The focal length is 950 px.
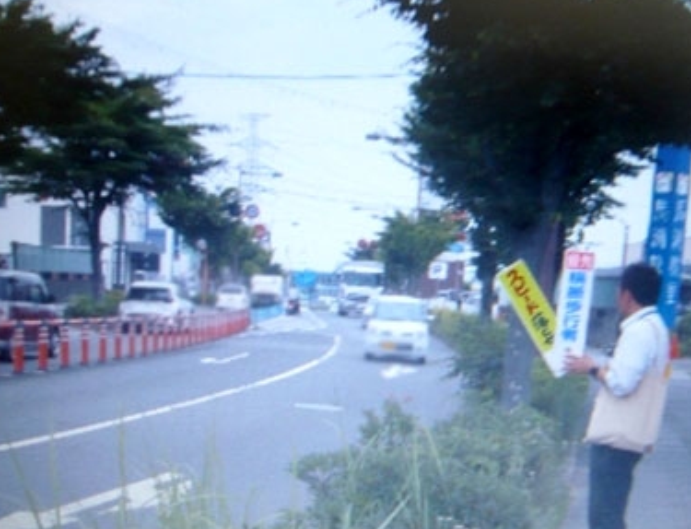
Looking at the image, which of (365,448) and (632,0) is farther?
(632,0)

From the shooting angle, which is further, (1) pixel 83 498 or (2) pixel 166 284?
(2) pixel 166 284

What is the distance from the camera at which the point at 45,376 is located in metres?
17.2

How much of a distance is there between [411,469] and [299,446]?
614 cm

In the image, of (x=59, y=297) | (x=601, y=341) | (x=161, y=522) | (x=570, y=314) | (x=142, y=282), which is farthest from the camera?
(x=142, y=282)

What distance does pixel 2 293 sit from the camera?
6.47 metres

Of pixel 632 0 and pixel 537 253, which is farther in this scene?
pixel 537 253

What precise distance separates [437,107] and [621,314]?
148 inches

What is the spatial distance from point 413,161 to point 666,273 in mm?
3113

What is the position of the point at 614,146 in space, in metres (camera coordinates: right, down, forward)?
(2.42, -1.06, 8.63)

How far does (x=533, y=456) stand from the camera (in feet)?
21.2

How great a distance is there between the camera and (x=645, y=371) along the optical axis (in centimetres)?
518

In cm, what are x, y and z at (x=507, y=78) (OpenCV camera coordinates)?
(133, -153, 791)

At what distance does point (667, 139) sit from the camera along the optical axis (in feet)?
27.6

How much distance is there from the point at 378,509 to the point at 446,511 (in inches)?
15.9

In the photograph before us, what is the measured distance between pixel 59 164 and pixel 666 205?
5.68m

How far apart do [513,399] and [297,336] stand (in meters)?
30.7

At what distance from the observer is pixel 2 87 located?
3646 mm

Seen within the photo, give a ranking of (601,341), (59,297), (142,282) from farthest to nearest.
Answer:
(142,282) → (601,341) → (59,297)

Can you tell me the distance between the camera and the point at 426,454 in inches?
218

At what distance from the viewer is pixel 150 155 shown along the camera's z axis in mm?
5576

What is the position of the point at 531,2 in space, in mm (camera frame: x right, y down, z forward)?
(1472, -2065, 7646)

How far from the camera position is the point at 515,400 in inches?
356
